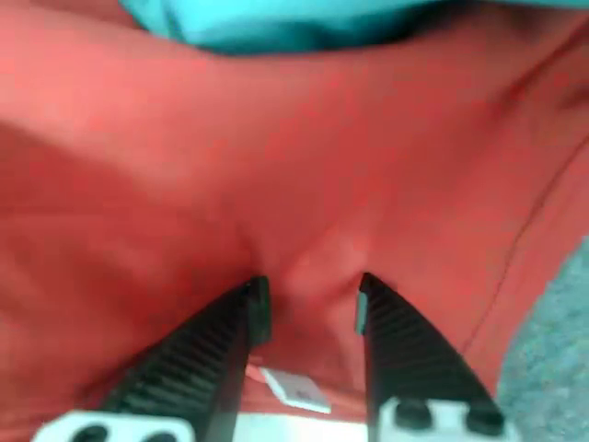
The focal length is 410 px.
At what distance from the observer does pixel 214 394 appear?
86 millimetres

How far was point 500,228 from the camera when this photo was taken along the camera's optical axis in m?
0.129

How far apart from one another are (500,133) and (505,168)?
0.034ft

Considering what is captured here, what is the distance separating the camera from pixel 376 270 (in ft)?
0.441

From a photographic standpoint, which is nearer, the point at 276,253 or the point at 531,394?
the point at 276,253

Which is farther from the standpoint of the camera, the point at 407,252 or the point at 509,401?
the point at 509,401

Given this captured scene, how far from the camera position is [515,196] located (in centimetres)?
12.7

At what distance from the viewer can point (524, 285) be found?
14.0 centimetres

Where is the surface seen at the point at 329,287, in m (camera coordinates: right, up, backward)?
(0.012, -0.021, -0.135)

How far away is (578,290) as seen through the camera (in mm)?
151

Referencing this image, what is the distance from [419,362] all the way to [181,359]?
0.053 m

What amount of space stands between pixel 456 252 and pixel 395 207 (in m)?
0.024

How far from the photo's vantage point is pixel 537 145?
0.122 metres

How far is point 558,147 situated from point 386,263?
60 millimetres

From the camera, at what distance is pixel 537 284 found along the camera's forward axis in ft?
0.462

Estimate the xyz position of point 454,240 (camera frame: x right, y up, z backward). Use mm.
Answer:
(51, -6, -131)
